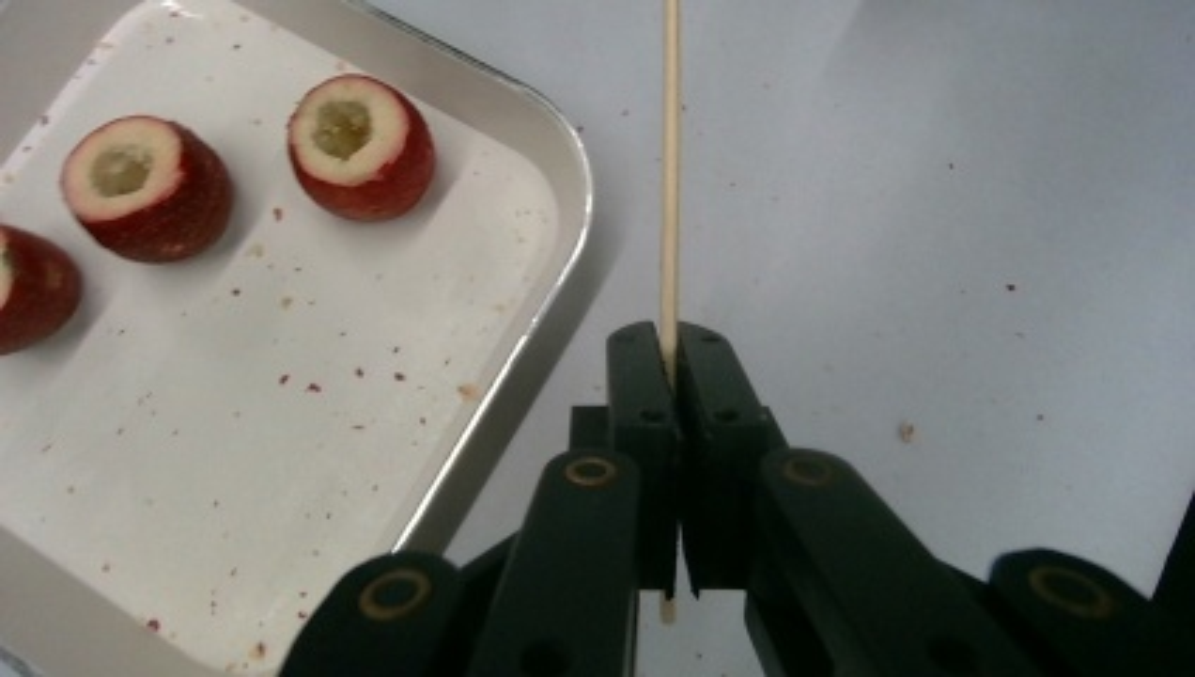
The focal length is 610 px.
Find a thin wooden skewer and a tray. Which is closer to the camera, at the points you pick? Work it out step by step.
Thin wooden skewer: at (669, 359), depth ≈ 9.3 cm
Tray: at (243, 413), depth ≈ 13.9 cm
Compare the depths: 9.3 < 13.9
Closer to the camera: thin wooden skewer
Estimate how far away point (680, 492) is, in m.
0.084
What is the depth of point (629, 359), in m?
0.091
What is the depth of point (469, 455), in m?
0.139
